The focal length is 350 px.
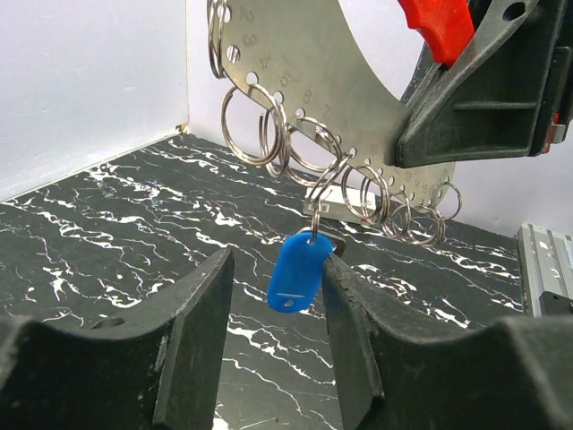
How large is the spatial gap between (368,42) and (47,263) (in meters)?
0.59

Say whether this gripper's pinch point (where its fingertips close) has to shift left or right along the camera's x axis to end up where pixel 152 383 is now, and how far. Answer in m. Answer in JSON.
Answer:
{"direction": "left", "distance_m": 0.020}

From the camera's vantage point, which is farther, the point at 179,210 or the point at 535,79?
the point at 179,210

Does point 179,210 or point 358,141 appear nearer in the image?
point 358,141

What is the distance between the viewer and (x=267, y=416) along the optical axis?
29.7cm

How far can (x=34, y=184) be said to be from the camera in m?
0.56

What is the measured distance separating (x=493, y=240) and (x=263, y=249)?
38.5 cm

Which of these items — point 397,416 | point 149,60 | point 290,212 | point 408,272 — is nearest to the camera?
point 397,416

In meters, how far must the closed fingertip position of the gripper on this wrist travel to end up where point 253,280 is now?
0.29

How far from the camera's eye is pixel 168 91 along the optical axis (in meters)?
0.78

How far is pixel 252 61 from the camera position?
96 mm

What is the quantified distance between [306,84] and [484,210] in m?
0.64

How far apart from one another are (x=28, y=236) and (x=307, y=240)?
465 millimetres

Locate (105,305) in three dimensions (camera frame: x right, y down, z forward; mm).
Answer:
(-189, 95, 376)

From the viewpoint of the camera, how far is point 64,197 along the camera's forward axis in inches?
21.26

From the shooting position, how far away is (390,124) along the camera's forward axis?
14.0cm

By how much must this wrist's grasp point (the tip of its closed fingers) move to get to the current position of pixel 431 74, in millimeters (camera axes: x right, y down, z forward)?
(69, -83, 6)

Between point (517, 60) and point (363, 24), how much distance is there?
50.2 cm

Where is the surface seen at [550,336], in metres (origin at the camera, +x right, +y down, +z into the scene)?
(0.026, 0.011, 0.033)

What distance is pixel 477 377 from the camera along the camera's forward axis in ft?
0.12

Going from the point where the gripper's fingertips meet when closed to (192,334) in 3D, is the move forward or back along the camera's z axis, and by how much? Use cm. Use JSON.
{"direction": "back", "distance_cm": 6.6}

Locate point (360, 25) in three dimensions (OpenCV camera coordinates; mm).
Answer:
(138, -328, 596)

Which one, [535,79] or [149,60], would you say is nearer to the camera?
[535,79]

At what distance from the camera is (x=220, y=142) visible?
31.81 inches

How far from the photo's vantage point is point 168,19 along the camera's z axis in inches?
28.01

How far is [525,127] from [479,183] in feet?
1.67

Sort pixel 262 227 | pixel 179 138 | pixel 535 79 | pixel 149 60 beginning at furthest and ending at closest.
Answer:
pixel 179 138 → pixel 149 60 → pixel 262 227 → pixel 535 79
